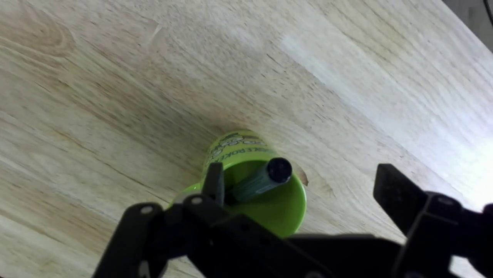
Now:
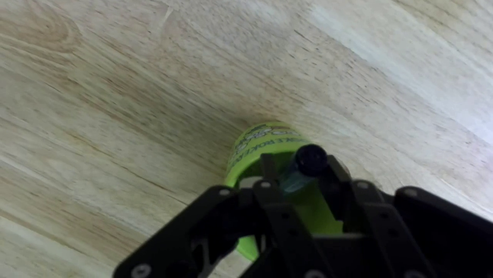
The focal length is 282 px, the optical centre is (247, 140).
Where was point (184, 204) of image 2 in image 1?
[160, 199]
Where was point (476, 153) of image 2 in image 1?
[407, 165]
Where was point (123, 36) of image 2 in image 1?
[114, 46]
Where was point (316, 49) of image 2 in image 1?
[284, 71]
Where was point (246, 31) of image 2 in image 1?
[225, 51]
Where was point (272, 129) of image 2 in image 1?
[243, 138]
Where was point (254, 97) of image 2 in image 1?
[229, 109]
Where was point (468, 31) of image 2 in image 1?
[405, 67]
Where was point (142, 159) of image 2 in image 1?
[124, 157]
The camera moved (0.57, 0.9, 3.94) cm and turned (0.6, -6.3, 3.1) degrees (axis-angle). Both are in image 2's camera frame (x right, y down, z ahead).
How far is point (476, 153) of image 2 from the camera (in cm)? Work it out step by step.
Same point in image 1: (407, 165)
Lens distortion: small
With the camera's turn undone = (407, 165) rotated by (-0.6, 6.3, -3.1) degrees = (452, 160)
Shift in x = 452 − 476 = -24 px
Pixels from centre = 452 − 247 = 205 px
Depth = (focal length × move right − pixels from centre × move ahead) / shift = (282 × 0.57 − 205 × 3.94) / (-24) = (160.74 − 807.7) / (-24) = -646.96 / (-24) = 27.0 cm
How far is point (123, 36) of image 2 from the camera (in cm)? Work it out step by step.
Same point in image 1: (114, 46)
Lens distortion: small
With the camera's turn undone = (114, 46) rotated by (-0.6, 6.3, -3.1) degrees = (146, 60)
Shift in y = 60 − 36 = 24 px
Pixels from centre = 60 − 140 = -80 px
Depth = (focal length × move down − pixels from centre × move ahead) / shift = (282 × 0.9 − (-80) × 3.94) / 24 = (253.8 − (-315.2)) / 24 = 569 / 24 = 23.7 cm
